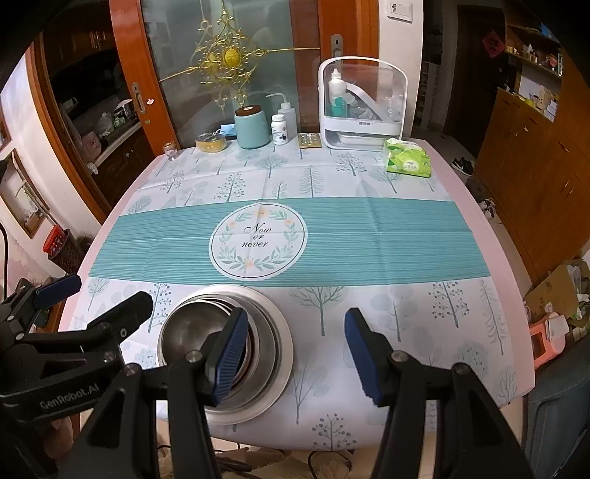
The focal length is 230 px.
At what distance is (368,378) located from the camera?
0.081 metres

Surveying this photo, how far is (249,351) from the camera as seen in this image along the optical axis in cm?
24.4

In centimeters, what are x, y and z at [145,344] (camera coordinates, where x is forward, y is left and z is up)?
(31.8, 27.5, -16.6)

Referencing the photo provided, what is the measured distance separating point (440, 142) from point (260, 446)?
129.58 inches

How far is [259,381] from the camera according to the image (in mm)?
253

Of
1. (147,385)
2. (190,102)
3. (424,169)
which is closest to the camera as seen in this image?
(147,385)

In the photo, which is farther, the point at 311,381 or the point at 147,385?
the point at 311,381

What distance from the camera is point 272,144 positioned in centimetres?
70.1

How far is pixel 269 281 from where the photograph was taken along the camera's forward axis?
1.263ft

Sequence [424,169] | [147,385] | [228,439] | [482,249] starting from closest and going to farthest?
[147,385] → [228,439] → [482,249] → [424,169]

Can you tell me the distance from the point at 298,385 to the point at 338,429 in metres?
0.088

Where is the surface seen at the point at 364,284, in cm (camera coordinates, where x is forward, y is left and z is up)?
(36.7, -11.6, -5.2)

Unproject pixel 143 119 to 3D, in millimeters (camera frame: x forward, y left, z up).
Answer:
(672, 655, 578)

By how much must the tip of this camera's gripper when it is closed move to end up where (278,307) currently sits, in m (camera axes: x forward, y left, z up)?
(0.227, 0.030, -0.050)

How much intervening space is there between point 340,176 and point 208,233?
0.355m

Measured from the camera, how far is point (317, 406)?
10.11 inches

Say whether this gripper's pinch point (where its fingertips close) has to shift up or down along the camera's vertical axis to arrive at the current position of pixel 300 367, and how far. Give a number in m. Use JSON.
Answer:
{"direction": "down", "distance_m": 0.127}

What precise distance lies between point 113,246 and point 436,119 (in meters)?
3.749

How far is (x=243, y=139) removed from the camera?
66.6cm

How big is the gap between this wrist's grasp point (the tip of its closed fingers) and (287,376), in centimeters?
19.4

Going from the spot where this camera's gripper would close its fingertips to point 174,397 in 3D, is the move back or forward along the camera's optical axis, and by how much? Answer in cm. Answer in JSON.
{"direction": "back", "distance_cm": 7.1}

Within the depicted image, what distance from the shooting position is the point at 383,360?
0.268ft

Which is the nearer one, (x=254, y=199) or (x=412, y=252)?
(x=412, y=252)

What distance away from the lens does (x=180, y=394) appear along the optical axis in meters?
0.060

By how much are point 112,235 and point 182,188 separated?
265 millimetres

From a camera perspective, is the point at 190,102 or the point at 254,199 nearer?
the point at 254,199

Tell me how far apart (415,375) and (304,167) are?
0.598m
